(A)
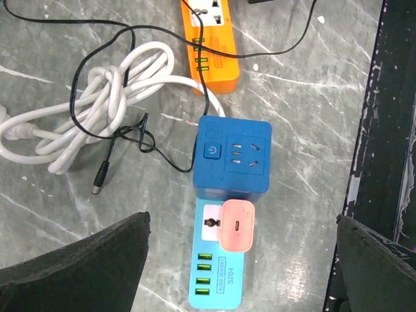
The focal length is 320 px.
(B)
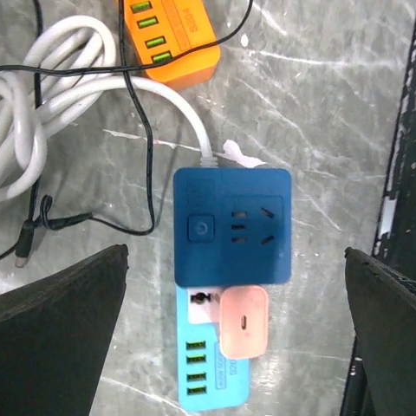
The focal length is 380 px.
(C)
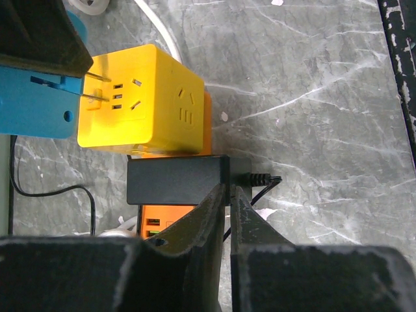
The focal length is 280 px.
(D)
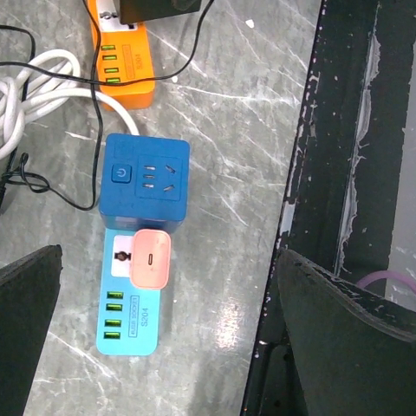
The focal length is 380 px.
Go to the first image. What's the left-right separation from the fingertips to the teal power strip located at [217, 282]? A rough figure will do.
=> 1 in left
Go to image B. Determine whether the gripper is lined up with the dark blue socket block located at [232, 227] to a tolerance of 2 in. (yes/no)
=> yes
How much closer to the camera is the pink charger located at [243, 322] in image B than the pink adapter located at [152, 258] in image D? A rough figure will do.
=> 2 in
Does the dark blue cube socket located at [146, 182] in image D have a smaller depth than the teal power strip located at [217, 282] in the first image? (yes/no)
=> yes
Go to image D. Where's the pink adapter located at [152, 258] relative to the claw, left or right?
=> left
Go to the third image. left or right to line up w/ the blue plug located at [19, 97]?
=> left
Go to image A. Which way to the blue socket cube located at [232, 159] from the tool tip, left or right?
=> left
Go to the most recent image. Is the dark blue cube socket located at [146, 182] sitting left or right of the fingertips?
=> left
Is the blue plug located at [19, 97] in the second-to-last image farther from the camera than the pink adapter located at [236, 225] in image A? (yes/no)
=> no
